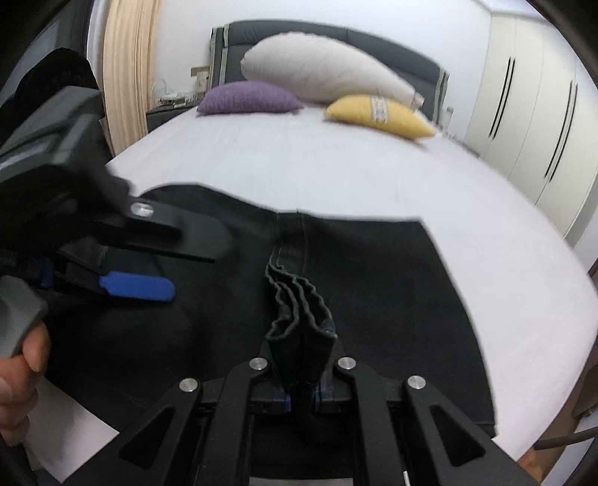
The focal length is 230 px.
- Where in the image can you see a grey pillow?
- x=325, y=71
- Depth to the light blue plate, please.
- Light blue plate not visible
